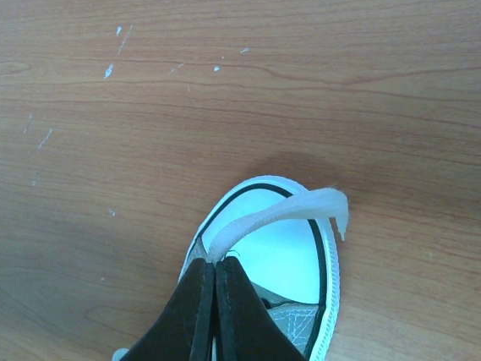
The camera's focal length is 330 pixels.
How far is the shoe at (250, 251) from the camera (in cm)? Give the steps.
Physical size ≈ 8.2 cm
Opposite edges: (195, 234), (339, 280)
Size in pixels = √((339 − 195)² + (280 − 234)²) = 151 px
Distance from the camera = focal length × physical size ÷ size in pixels = 330 × 8.2 ÷ 151 = 17.9 cm
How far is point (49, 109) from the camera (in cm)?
30.5
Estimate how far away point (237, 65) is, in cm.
24.4
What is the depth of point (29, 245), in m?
0.283
